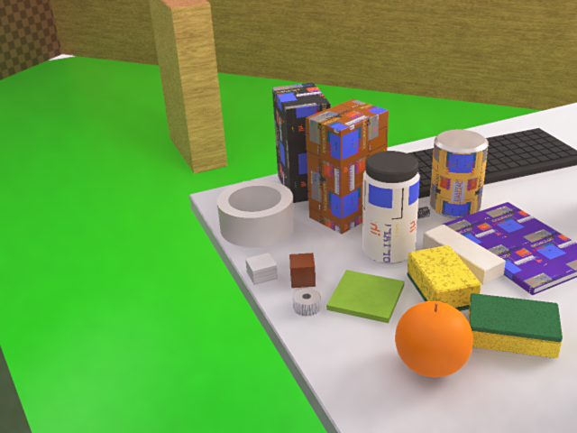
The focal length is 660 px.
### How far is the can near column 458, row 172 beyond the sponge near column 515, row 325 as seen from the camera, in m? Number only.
0.207

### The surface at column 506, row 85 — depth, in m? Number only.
3.691

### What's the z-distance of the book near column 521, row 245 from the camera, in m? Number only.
0.866

